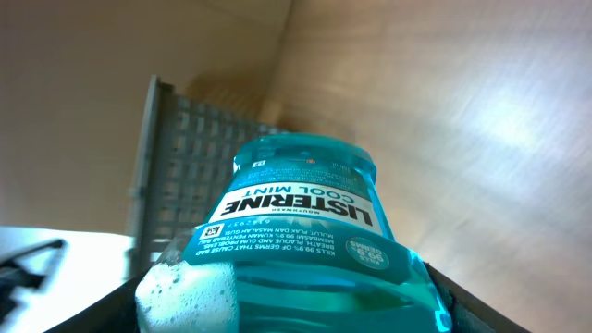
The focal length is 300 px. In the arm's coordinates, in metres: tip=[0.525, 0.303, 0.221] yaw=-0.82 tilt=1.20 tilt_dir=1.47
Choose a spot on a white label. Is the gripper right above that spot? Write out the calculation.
White label: at (307, 199)
Where the gripper would land: (581, 276)
Offset right in the image ~ 0.018 m, after correcting for the viewing angle (in raw pixels, the point is left of the landing spot)
Offset up in the image ~ 0.020 m
Image right, in the arm's axes = (cos(yaw), sin(yaw)) = (cos(-0.82), sin(-0.82)) = (0.682, -0.731)
Image up, in the arm's axes = (-sin(yaw), cos(yaw)) = (0.731, 0.682)
Move = offset right * image right + offset up * image up = 0.018 * (0.682, -0.731) + 0.020 * (0.731, 0.682) = (0.027, 0.000) m
Target = tip + move = (0.525, 0.303) + (0.027, 0.000) = (0.552, 0.303) m
Length of the move = sqrt(0.027**2 + 0.000**2) = 0.027 m
Lined up (within 0.02 m)? 0.027 >= 0.02, so no
